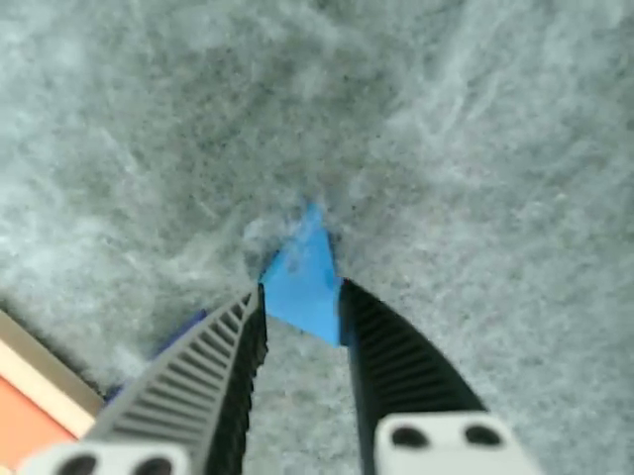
Work out how far the spot at pixel (x=165, y=73) is from the camera's viewpoint.
(A) 202 mm (B) 101 mm (C) 404 mm (D) 807 mm
Answer:
(B)
How far does the spot at pixel (x=540, y=29) lie from the point of view of this shot?
(A) 207 mm (B) 140 mm (C) 95 mm (D) 305 mm
Answer:
(C)
depth from camera for the spot at pixel (x=134, y=111)
(A) 105 mm (B) 495 mm (C) 176 mm (D) 295 mm
Answer:
(A)
Estimate how far from the lens the spot at pixel (x=145, y=431) is.
(A) 152 mm (B) 78 mm (C) 40 mm (D) 21 mm
Answer:
(B)
